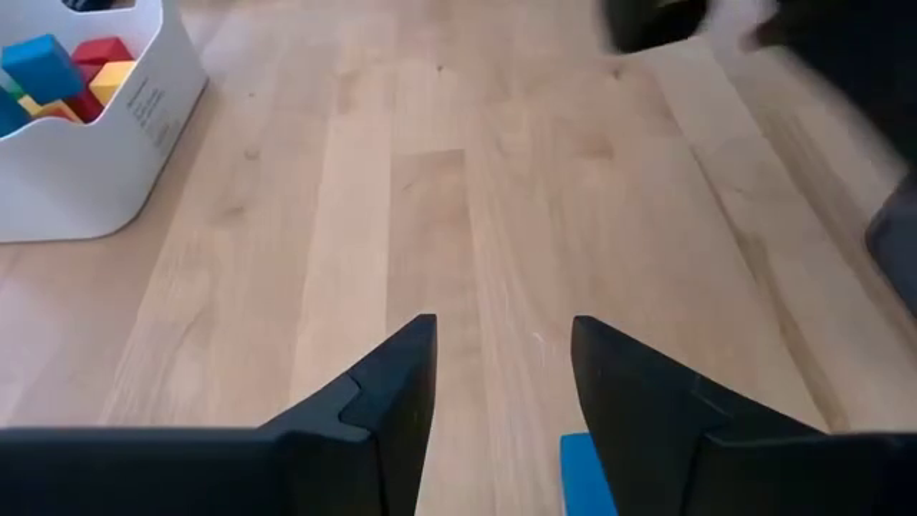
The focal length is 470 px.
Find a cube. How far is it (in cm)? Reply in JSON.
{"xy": [109, 76], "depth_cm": 33.0}
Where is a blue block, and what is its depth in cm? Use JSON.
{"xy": [39, 65], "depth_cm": 30.0}
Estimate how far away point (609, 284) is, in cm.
23.8
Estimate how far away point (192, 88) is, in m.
0.35
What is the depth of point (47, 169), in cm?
24.5
